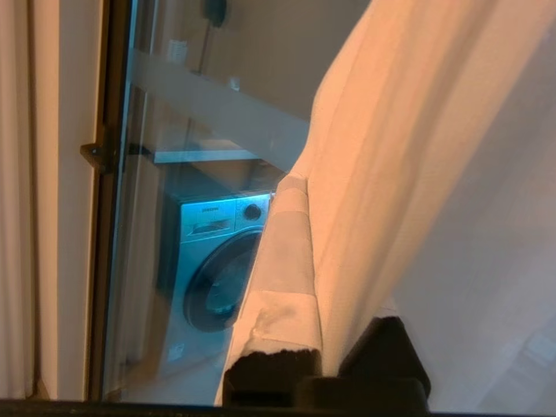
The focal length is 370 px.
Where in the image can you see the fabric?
[370, 145]

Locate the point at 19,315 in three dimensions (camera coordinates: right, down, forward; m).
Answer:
(-0.762, 0.316, 1.090)

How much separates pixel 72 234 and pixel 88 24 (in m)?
0.491

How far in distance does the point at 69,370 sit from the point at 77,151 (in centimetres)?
72.2

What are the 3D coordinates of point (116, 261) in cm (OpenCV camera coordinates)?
(-41.6, 13.7, 95.7)

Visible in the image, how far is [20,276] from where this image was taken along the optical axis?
3.396 ft

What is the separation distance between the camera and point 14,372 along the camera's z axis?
1.175 metres

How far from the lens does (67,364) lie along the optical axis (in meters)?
1.125

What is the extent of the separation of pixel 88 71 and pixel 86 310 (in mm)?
664

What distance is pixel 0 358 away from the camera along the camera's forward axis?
1.131 meters

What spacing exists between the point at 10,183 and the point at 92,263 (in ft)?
0.905

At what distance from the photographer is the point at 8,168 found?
2.909 feet

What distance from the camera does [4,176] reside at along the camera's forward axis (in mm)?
887

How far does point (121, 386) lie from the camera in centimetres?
113.6

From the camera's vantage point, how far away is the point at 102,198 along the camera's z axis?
35.06 inches
